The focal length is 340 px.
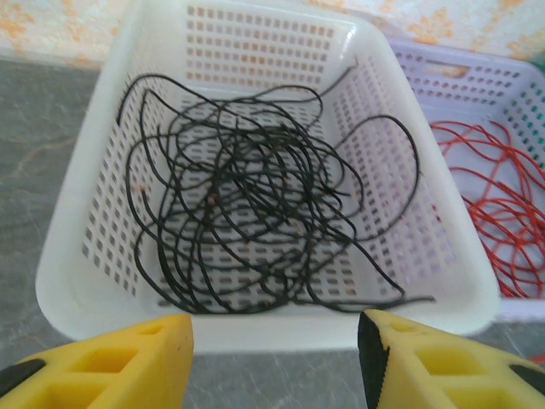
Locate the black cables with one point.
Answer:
(247, 204)

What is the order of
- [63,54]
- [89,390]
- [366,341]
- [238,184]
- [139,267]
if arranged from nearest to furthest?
[89,390] → [366,341] → [139,267] → [238,184] → [63,54]

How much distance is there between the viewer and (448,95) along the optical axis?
0.474m

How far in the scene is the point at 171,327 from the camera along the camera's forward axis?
0.080 metres

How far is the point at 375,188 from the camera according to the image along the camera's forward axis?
315 millimetres

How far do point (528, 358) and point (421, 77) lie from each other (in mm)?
346

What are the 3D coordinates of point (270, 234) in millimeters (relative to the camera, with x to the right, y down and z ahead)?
(2, 27, 307)

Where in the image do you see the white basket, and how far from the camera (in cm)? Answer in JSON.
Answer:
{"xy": [77, 213], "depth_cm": 18.6}

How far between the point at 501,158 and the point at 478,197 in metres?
0.090

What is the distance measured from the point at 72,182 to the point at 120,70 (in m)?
0.111

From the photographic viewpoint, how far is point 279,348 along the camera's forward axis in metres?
0.166

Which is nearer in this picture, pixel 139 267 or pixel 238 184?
pixel 139 267

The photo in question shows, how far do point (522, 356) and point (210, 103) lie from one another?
0.398 metres

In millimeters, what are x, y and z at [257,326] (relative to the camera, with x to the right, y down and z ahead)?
(-5, 61, 167)

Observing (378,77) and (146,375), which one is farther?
(378,77)

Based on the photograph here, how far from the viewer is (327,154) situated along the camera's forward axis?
37.4 centimetres

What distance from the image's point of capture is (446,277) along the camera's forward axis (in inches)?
8.97

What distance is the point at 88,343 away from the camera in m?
0.073

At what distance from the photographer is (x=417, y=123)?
28.7 centimetres
